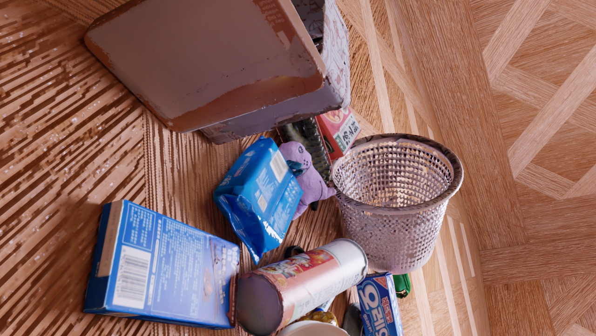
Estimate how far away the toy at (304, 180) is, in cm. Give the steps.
Opposite edges: (281, 143), (318, 201)
Physical span ≈ 9.8 cm
Apparent span = √((318 − 281)² + (201 − 143)²) = 69 px
Focal length ≈ 430 px
Depth = focal length × physical span ÷ apparent span = 430 × 9.8 ÷ 69 = 61.1 cm
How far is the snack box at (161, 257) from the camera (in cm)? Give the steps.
Opposite edges: (93, 255), (237, 273)
Physical span ≈ 12.9 cm
Apparent span = √((237 − 93)² + (273 − 255)²) = 145 px
Depth = focal length × physical span ÷ apparent span = 430 × 12.9 ÷ 145 = 38.3 cm
